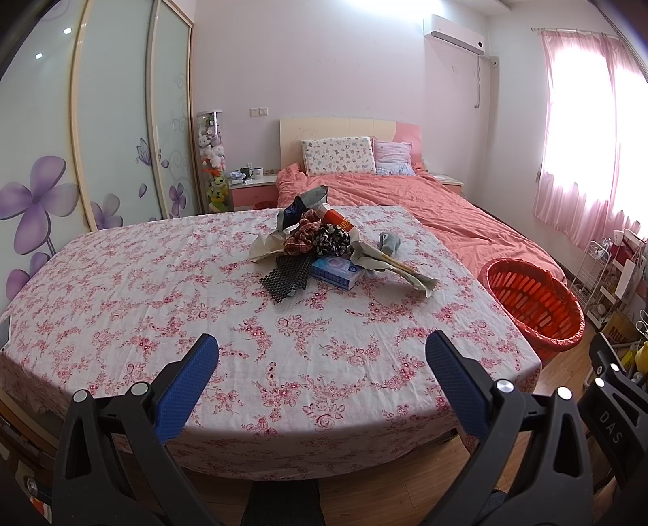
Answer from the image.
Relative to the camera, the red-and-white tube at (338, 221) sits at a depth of 17.2 inches.
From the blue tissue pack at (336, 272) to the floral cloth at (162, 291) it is 11.5 inches.
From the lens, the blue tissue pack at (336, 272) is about 14.9 inches away.
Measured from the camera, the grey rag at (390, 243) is 16.9 inches away.
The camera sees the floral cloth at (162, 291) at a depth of 14.0 inches.
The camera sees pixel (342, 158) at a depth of 84.4 inches.
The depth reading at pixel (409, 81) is 81.1 inches.
